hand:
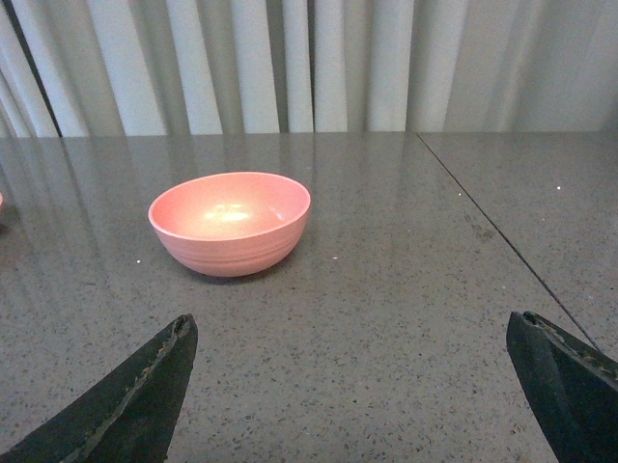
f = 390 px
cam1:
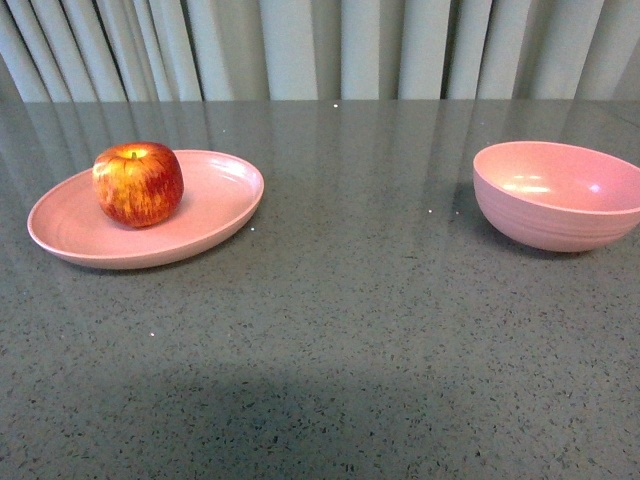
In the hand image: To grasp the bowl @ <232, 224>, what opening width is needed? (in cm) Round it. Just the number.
12
